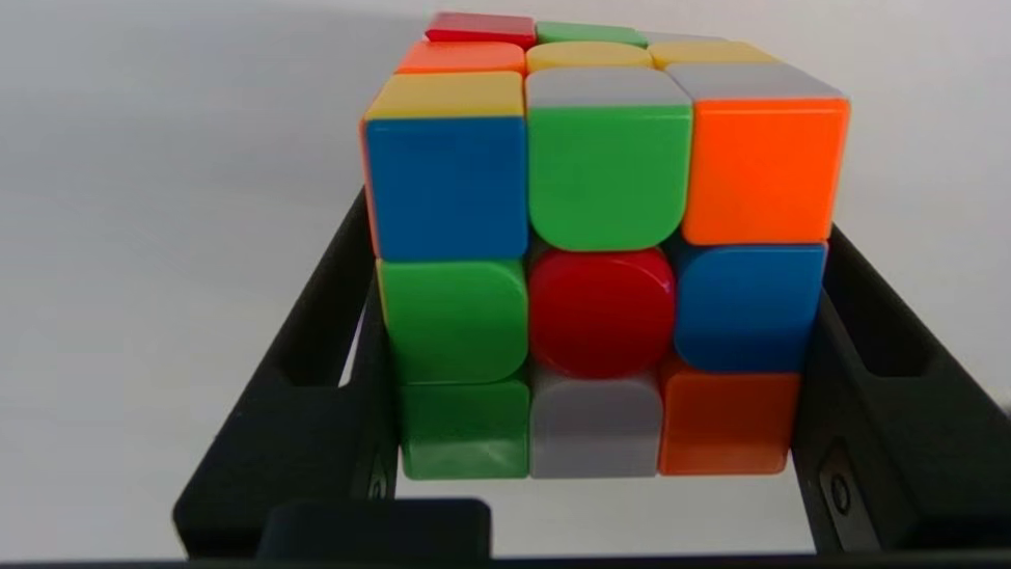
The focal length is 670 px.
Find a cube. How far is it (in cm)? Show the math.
Position in the image: (768, 113)
Opposite edges: (692, 154), (842, 154)
Size in the image = 842 - 692 = 150 px
Real size ~ 1.9 cm
Distance = focal length * real size / size in the image = 670 * 1.9 / 150 = 8.5 cm
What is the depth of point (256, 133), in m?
0.208
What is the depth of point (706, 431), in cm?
10.0
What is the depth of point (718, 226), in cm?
8.7
